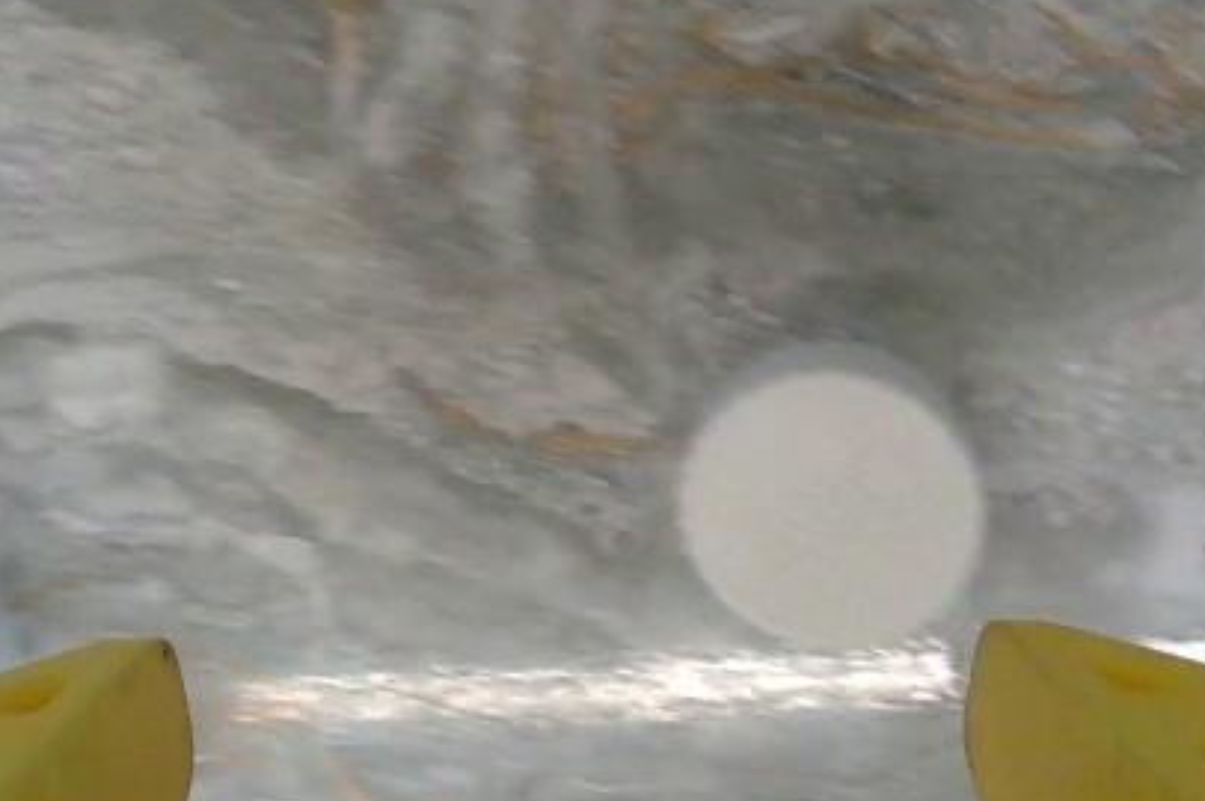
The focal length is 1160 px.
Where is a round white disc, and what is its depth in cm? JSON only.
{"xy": [829, 502], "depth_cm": 15.7}
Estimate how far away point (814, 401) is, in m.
0.156
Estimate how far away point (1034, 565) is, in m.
0.167
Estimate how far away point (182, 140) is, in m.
0.185
